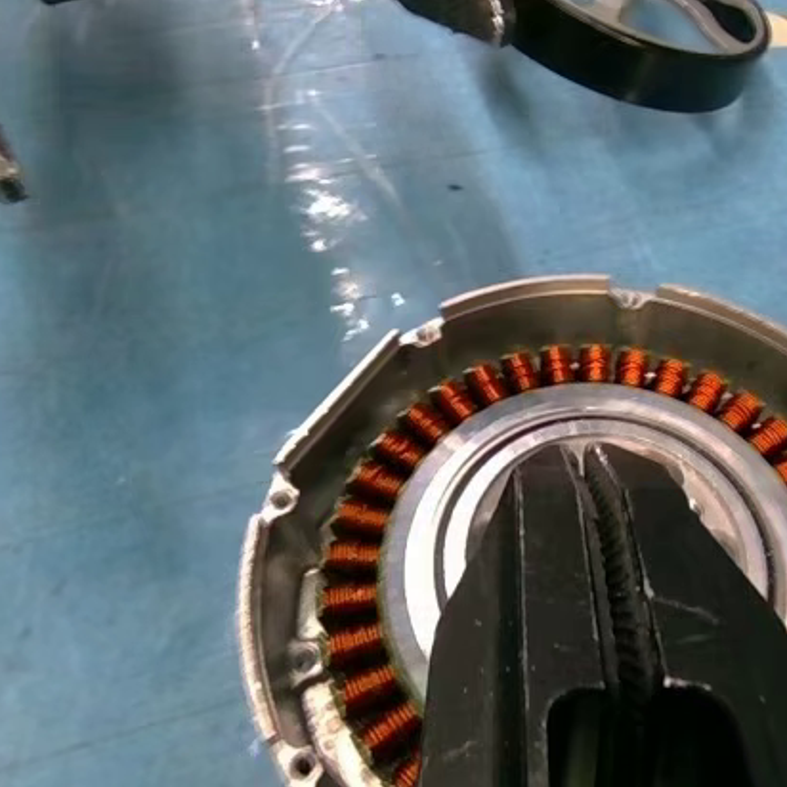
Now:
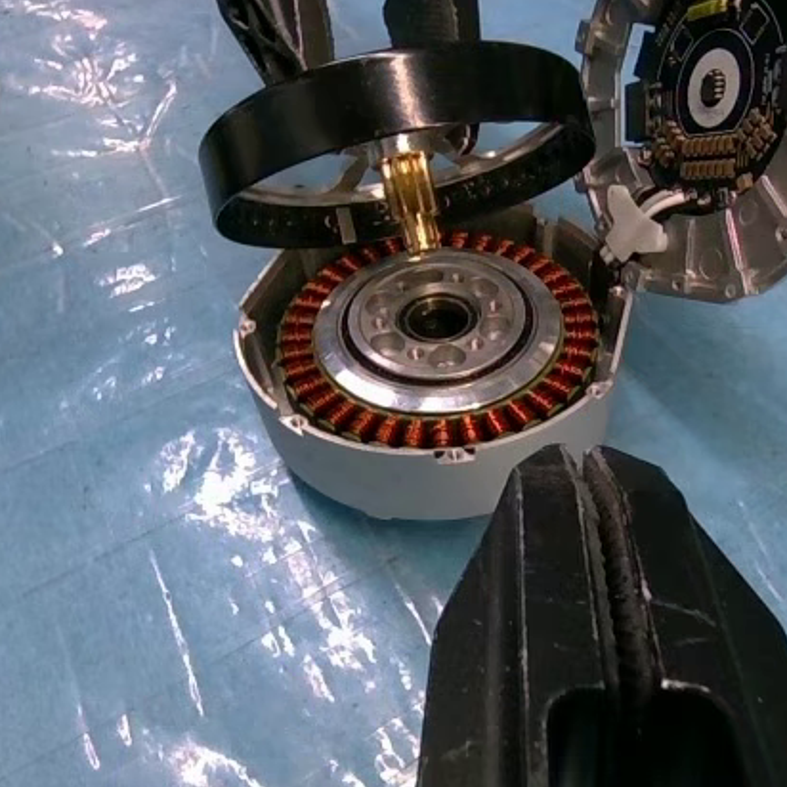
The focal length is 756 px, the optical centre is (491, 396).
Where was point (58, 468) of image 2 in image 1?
[14, 572]
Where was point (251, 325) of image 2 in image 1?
[287, 490]
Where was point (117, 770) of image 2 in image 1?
out of view
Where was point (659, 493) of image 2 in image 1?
on the gripper
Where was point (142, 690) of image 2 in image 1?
out of view
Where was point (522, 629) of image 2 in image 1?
on the gripper
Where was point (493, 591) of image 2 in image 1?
on the gripper
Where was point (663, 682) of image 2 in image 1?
on the gripper
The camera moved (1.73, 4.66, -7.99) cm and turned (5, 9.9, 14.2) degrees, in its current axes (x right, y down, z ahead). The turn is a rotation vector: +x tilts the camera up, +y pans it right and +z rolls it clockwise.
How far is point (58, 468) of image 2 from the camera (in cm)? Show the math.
Match in image 1: (14, 572)
Lens distortion: small
With the camera's turn undone = (14, 572) rotated by (-5, -9.9, -14.2) degrees = (-133, 823)
Disparity in y = 823 − 468 = 355 px
Pixels from centre = 823 − 396 = 427 px
Depth = (focal length × move down − pixels from centre × move ahead) / disparity = (756 × 4.66 − 427 × (-7.99)) / 355 = (3522.96 − (-3411.73)) / 355 = 6934.69 / 355 = 19.5 cm
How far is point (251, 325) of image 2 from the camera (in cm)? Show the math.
Match in image 1: (287, 490)
Lens distortion: small
With the camera's turn undone = (287, 490) rotated by (-5, -9.9, -14.2) degrees = (176, 634)
Disparity in y = 634 − 325 = 309 px
Pixels from centre = 634 − 396 = 238 px
Depth = (focal length × move down − pixels from centre × move ahead) / disparity = (756 × 4.66 − 238 × (-7.99)) / 309 = (3522.96 − (-1901.62)) / 309 = 5424.58 / 309 = 17.6 cm
